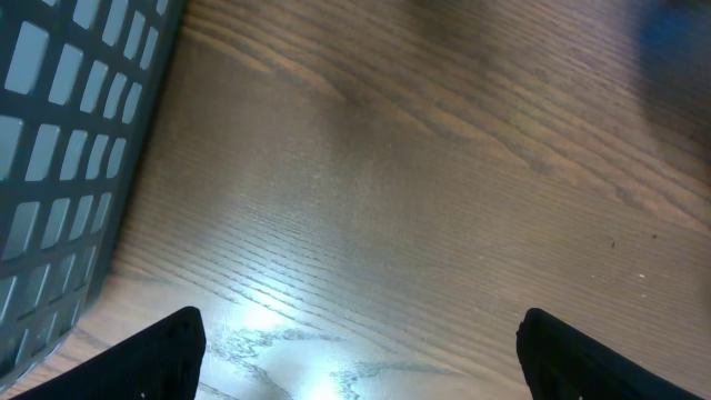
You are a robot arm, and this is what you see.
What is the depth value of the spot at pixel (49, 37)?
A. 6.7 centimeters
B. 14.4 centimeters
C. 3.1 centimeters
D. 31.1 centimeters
B
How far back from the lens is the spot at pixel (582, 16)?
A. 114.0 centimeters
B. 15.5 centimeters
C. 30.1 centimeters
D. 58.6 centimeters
C
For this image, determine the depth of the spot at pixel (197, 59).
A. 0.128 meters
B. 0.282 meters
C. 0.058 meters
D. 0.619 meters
B
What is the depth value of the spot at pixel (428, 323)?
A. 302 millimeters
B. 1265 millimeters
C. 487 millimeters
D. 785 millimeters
A
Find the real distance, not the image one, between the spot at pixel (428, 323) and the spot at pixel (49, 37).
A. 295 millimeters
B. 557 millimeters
A
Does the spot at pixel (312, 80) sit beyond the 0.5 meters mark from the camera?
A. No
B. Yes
A
